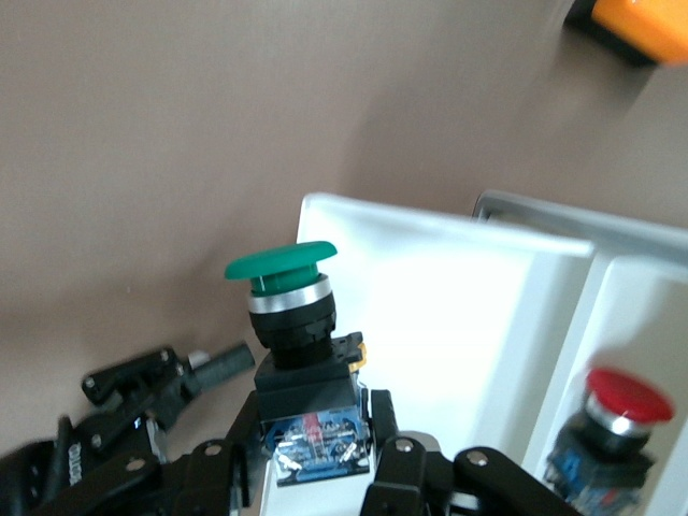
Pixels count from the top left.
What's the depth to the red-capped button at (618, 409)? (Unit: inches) around 10.3 in
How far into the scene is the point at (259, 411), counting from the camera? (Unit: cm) around 13.6 cm
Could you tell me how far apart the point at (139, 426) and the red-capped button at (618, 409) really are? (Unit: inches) around 11.7 in
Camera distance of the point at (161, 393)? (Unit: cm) around 25.9 cm
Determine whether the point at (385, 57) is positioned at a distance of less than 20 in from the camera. yes
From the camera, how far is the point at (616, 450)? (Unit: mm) around 269 mm
